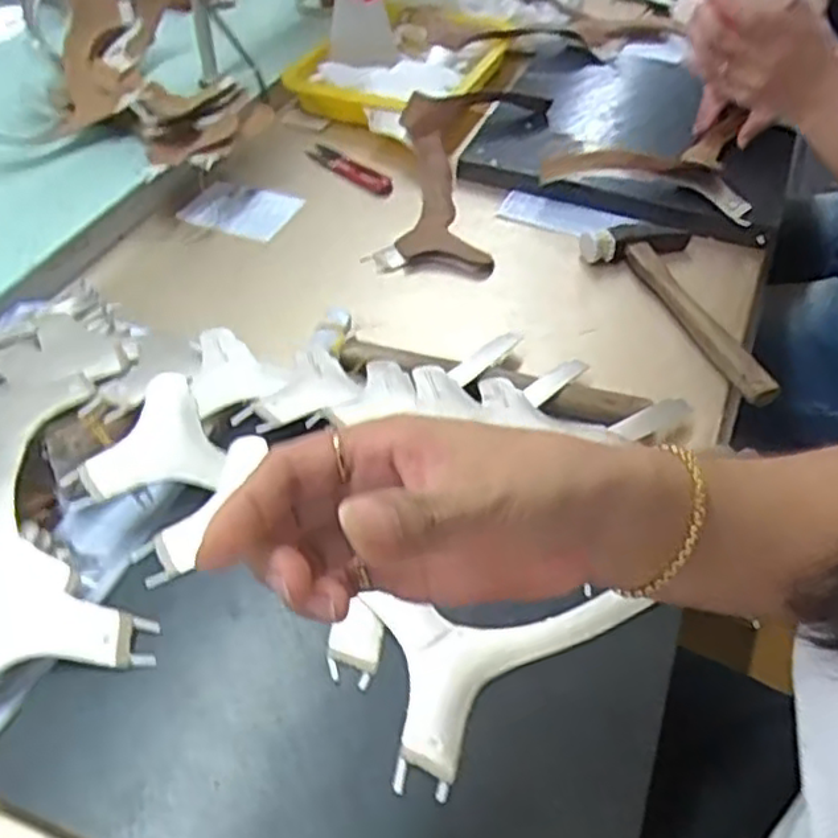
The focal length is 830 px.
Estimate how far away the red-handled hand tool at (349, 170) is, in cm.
81.9
